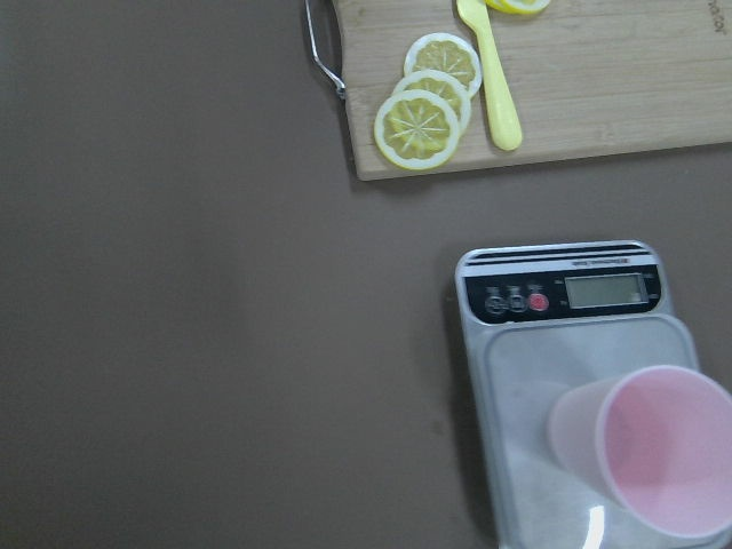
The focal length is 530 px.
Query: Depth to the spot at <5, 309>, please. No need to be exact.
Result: 344 millimeters
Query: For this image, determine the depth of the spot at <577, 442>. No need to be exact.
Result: 282 millimeters
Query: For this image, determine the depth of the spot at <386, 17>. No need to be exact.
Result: 392 millimeters
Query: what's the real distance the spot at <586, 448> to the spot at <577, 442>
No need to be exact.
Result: 11 millimeters
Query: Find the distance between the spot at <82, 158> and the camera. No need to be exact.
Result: 368 millimeters
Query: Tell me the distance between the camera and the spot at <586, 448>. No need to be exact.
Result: 271 millimeters
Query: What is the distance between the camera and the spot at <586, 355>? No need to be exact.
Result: 336 millimeters
